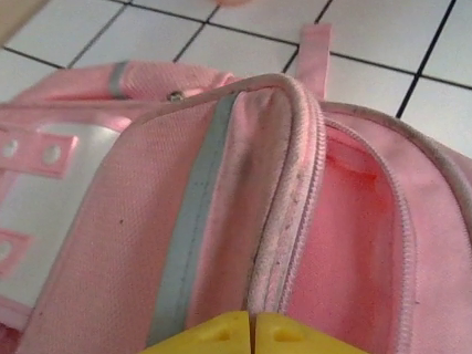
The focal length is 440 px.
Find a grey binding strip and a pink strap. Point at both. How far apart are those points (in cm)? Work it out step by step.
Grey binding strip: at (188, 236), depth: about 12.6 cm
Pink strap: at (313, 59), depth: about 36.3 cm
Gap in the image plane: about 13.7 cm
Depth gap = 36.3 - 12.6 = 23.7 cm
Straight-line distance = sqrt(gap in the image plane^2 + depth gap^2) = sqrt(13.7^2 + 23.7^2) = 27.4 cm
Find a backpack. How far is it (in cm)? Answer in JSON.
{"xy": [16, 247], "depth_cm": 22.2}
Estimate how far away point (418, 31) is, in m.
0.36
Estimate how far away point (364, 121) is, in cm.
16.8
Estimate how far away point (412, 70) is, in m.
0.34
